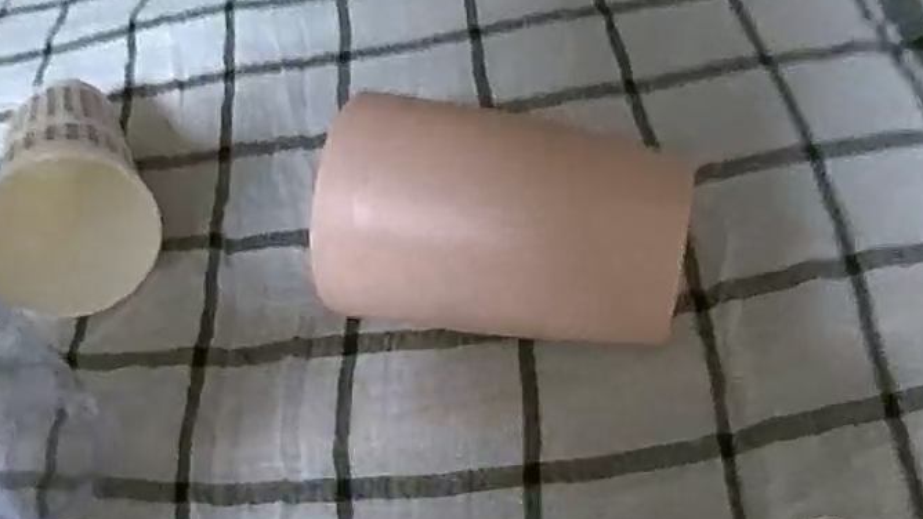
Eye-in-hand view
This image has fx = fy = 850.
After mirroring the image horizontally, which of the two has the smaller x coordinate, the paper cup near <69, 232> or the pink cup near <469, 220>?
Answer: The pink cup
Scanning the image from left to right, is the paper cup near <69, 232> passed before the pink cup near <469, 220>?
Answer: Yes
